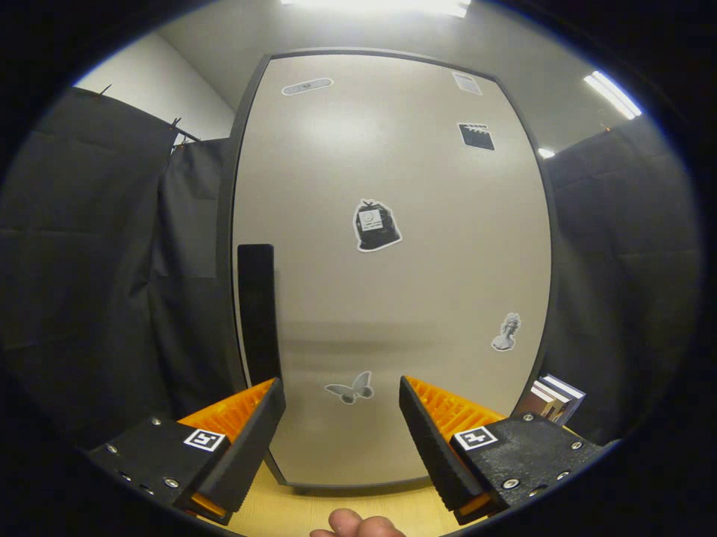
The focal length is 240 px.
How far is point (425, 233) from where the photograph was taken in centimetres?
21.9

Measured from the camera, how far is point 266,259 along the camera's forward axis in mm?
191

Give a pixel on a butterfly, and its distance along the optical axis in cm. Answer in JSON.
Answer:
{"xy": [349, 389], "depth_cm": 22.0}

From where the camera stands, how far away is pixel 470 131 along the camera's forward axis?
21.8 cm

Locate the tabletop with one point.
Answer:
[281,514]

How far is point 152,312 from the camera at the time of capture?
30.96 inches

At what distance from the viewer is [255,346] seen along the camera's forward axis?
0.194m

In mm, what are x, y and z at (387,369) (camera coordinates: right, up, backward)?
(29, -114, -222)

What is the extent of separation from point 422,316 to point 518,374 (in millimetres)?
177

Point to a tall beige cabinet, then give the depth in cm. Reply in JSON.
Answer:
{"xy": [430, 259], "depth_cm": 22.0}

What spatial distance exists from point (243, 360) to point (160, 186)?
1.251 metres

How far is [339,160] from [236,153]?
107 millimetres

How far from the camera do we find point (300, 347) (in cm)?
21.4

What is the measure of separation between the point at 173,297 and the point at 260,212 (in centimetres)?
99.7

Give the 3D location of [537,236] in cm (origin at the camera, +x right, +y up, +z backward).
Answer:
(20.6, 4.4, -22.5)

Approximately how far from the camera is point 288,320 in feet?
0.697

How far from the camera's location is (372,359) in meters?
0.220
